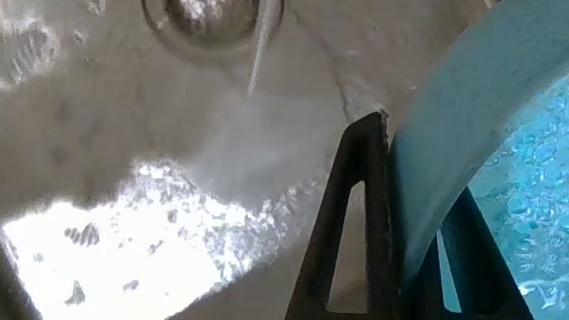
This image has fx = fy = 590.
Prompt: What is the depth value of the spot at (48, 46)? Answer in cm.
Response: 48.3 cm

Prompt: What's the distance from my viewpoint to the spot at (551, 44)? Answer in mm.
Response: 92 mm

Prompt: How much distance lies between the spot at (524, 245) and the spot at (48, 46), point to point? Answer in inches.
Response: 16.7 in

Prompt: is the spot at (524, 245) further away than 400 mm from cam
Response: nope

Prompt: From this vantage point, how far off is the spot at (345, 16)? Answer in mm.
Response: 513 mm

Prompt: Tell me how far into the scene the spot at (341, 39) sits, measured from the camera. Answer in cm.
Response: 51.1 cm

